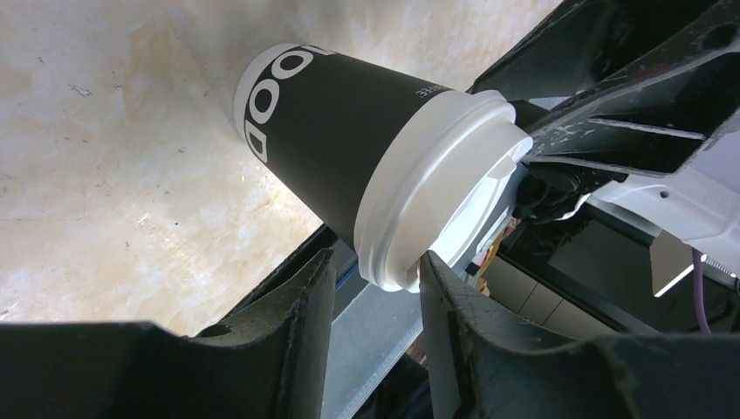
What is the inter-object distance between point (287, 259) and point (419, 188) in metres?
0.194

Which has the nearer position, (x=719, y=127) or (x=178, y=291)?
(x=719, y=127)

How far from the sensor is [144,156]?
161 mm

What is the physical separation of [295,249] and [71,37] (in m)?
0.196

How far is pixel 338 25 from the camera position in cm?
20.6

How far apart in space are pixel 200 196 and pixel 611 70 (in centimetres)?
22.7

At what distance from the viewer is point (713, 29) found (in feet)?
0.417

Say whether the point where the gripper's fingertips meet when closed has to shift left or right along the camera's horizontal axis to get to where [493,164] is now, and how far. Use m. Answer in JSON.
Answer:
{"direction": "right", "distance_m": 0.039}

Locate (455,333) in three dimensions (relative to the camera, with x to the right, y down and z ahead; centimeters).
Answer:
(1.7, 2.6, 8.1)

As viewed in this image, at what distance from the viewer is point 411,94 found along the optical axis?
0.450ft

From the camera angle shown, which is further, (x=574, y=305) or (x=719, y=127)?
(x=574, y=305)

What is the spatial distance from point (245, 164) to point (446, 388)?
16.2 centimetres

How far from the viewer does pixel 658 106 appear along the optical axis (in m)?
0.155

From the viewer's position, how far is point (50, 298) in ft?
0.531

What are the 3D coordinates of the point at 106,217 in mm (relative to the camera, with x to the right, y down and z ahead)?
(-118, 4, 163)

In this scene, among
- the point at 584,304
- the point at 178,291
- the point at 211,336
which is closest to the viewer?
the point at 211,336

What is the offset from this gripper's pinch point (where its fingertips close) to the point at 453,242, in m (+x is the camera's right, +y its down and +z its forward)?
(0.035, -0.005, 0.022)

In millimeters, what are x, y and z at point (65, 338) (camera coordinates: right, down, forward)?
(-27, 11, 33)

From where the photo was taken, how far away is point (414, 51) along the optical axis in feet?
0.900

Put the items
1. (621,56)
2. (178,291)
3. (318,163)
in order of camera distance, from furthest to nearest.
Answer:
(178,291) > (621,56) > (318,163)

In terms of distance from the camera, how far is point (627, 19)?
0.178m

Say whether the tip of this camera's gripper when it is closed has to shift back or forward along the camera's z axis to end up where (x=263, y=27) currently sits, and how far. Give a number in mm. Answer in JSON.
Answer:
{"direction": "forward", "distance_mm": 23}

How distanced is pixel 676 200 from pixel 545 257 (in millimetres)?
4716

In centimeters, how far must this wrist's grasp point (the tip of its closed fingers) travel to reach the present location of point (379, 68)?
8.0

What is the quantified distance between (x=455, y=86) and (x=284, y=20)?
0.708ft

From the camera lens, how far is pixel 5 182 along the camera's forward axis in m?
0.129

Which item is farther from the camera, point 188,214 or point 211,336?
point 188,214
